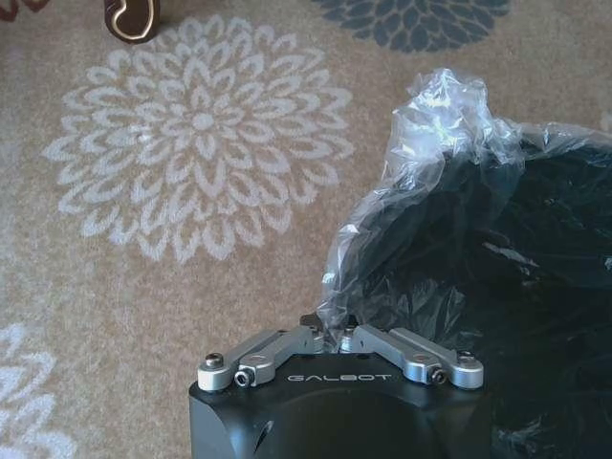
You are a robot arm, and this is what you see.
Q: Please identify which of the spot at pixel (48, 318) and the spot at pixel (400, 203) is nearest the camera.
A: the spot at pixel (400, 203)
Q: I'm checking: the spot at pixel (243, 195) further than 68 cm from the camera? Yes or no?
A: no
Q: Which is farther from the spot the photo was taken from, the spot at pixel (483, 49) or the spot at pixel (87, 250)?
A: the spot at pixel (483, 49)
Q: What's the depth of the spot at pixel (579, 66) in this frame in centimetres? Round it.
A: 61 cm
